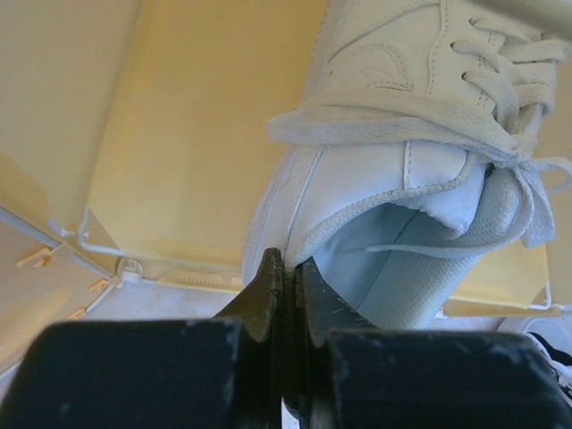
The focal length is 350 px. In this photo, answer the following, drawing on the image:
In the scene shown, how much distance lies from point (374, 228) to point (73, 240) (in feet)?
0.485

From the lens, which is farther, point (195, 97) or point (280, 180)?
point (195, 97)

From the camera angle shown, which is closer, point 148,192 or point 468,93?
point 468,93

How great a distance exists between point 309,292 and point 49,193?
0.123 m

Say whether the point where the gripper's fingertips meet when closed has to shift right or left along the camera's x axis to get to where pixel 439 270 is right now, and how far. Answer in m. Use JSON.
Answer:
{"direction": "right", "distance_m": 0.061}

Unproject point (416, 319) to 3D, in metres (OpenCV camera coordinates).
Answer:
(0.054, 0.045, 0.149)

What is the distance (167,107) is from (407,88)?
0.526ft

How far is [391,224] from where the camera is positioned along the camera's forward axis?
0.153m

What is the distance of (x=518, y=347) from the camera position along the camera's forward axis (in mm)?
33

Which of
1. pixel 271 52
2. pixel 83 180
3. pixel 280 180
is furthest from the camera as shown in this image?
pixel 271 52

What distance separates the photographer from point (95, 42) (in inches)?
6.68

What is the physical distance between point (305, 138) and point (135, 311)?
0.931 feet

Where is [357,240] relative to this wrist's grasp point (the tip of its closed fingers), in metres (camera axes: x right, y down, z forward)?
(0.028, -0.008, 0.003)

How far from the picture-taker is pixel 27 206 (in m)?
0.130

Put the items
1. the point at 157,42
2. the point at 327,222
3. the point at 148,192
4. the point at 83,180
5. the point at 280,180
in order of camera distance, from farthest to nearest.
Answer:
the point at 157,42
the point at 148,192
the point at 83,180
the point at 280,180
the point at 327,222

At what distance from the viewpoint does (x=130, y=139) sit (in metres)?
0.215

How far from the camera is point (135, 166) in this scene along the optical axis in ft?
0.694

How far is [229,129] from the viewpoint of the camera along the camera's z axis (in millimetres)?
237

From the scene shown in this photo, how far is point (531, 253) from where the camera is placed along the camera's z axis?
0.935 ft

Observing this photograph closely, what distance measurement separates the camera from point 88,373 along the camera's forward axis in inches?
1.24

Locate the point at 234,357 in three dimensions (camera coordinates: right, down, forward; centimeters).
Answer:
(-0.6, 1.4, 3.5)

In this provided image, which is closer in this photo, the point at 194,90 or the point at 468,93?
the point at 468,93

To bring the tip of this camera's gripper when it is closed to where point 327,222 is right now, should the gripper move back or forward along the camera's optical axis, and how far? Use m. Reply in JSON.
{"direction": "back", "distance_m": 0.029}

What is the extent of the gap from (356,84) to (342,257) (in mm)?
72

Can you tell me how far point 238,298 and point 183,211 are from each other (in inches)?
5.18

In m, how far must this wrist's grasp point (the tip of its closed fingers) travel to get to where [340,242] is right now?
0.022

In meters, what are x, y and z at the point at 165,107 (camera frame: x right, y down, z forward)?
(-0.081, -0.070, 0.227)
